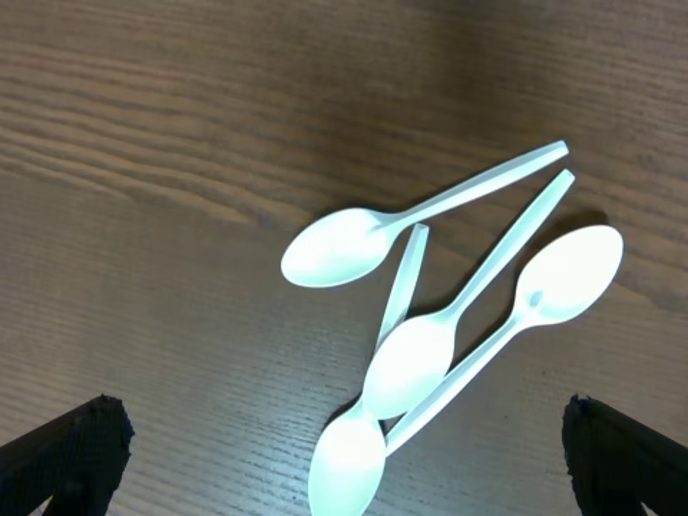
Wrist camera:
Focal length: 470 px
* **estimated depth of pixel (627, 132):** 25.4 cm.
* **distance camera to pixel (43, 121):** 27.5 cm.
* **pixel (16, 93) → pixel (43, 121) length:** 2.5 cm.
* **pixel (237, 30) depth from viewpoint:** 27.0 cm.
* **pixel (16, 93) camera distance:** 27.7 cm.
